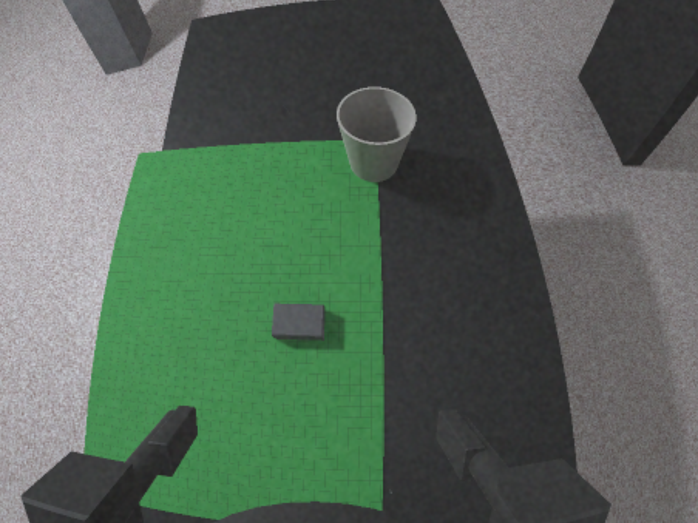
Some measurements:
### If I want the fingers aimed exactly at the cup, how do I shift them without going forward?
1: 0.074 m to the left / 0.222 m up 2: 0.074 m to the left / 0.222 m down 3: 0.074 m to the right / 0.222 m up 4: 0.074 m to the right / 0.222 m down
3

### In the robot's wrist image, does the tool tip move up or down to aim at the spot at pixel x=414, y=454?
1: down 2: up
1

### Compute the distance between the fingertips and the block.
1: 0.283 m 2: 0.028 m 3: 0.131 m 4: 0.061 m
1

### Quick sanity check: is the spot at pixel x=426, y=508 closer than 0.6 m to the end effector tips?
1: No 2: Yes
2

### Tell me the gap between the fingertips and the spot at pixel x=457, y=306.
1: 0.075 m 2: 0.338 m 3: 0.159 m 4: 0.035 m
2

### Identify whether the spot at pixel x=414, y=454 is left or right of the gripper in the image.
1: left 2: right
2

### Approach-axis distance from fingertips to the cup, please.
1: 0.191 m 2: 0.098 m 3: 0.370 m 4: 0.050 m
3

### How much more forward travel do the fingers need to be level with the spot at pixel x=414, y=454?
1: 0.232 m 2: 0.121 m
1

